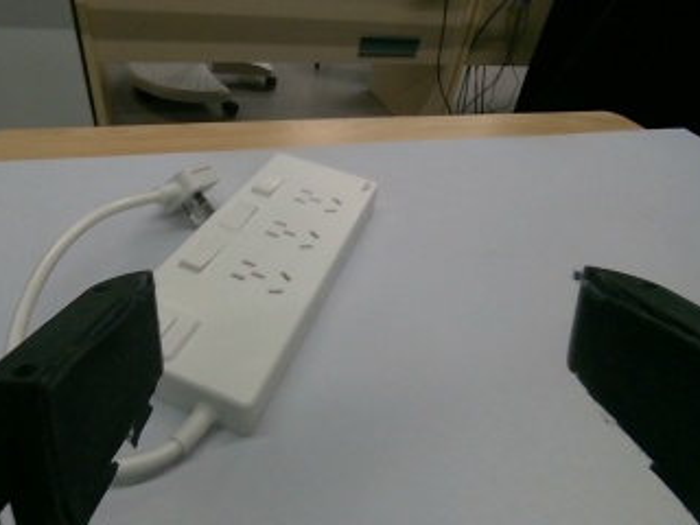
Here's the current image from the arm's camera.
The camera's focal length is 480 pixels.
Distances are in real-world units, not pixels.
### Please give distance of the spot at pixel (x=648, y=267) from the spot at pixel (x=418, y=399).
About 24.9 cm

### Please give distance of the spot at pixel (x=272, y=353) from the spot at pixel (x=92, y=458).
About 16.2 cm

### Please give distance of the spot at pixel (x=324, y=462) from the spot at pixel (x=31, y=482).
About 17.2 cm

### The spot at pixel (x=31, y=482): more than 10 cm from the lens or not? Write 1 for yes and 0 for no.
0

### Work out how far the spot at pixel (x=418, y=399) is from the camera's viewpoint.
About 25.2 cm

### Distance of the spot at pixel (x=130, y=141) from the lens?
About 43.5 cm

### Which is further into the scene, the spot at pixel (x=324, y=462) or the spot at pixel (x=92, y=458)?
The spot at pixel (x=324, y=462)

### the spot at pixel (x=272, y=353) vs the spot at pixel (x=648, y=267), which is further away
The spot at pixel (x=648, y=267)

